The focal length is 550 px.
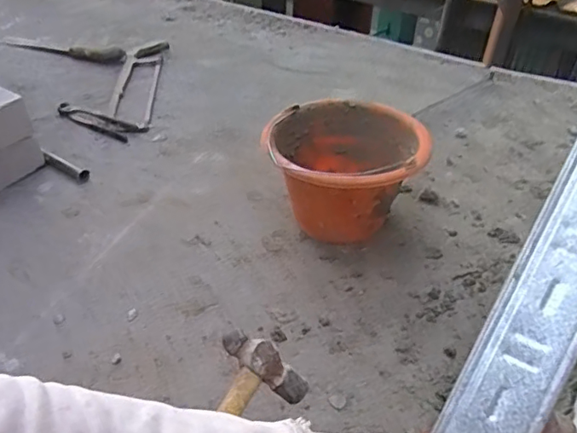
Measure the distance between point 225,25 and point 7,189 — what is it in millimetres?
978

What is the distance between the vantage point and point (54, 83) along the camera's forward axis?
1.36 metres

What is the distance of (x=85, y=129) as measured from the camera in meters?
1.19

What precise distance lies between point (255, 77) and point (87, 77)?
1.413 feet

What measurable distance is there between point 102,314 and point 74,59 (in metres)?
0.94

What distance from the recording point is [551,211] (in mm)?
232

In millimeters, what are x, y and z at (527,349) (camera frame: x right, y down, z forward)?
(95, 53, 222)

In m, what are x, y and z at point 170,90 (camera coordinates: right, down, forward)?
(-0.290, -0.306, 1.342)

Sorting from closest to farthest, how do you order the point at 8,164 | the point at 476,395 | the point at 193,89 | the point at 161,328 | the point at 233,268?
1. the point at 476,395
2. the point at 161,328
3. the point at 233,268
4. the point at 8,164
5. the point at 193,89

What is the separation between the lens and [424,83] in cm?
143.1

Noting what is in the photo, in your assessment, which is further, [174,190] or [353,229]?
[174,190]

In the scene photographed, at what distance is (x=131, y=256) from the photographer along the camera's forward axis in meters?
0.87

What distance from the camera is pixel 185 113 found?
1256mm

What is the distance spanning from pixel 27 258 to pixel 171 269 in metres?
0.24

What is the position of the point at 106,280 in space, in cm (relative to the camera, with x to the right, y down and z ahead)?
(-28.2, 9.9, 82.9)

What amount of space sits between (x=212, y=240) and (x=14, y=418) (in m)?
0.70

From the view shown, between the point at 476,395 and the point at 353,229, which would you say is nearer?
the point at 476,395

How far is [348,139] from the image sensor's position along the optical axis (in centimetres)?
96.9

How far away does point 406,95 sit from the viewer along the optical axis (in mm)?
1367

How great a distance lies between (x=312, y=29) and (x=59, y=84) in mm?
790

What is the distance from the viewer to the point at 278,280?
847mm

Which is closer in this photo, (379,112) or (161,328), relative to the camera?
(161,328)

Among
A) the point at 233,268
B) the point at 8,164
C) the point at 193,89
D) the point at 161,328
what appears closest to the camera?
the point at 161,328
